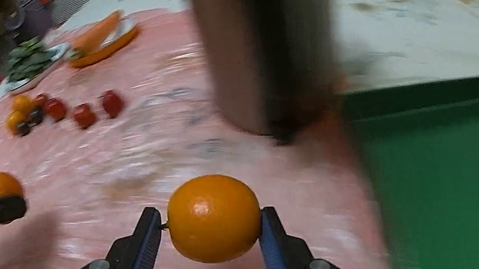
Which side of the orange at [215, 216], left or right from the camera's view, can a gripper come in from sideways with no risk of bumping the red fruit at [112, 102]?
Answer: Right
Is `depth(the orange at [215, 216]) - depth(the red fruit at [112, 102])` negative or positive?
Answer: Negative
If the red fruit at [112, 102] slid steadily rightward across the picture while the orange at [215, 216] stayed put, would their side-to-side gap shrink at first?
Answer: Yes
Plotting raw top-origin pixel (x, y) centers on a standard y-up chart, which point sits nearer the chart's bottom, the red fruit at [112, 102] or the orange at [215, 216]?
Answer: The red fruit
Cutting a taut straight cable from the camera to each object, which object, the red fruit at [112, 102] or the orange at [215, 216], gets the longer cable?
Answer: The red fruit
